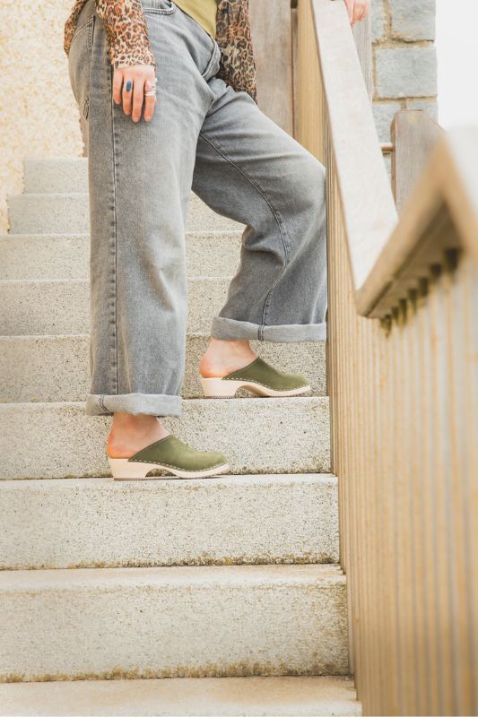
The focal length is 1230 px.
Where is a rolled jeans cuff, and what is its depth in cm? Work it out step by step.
Position in the image: (267, 331)
Endpoints: (211, 329), (326, 333)
Span in the image = √((326 − 211)² + (333 − 329)²) = 115 px
Actual span ≈ 26.3 cm
Distance = focal length × actual span / span in the image = 1230 × 26.3 / 115 = 281.3 cm
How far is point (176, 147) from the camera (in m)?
2.52
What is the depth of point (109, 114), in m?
2.51
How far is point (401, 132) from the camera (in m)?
3.77
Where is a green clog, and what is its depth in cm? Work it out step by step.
Position in the image: (169, 461)
Endpoints: (109, 463), (226, 460)
Span in the image = √((226 − 109)² + (463 − 460)²) = 117 px
Actual span ≈ 24.0 cm
Distance = focal length × actual span / span in the image = 1230 × 24.0 / 117 = 252.3 cm
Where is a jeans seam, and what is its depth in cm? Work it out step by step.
Position in the image: (115, 237)
Endpoints: (109, 73), (115, 391)
Span in the image = √((115 − 109)² + (391 − 73)²) = 318 px
Actual span ≈ 64.8 cm
Distance = focal length × actual span / span in the image = 1230 × 64.8 / 318 = 250.6 cm
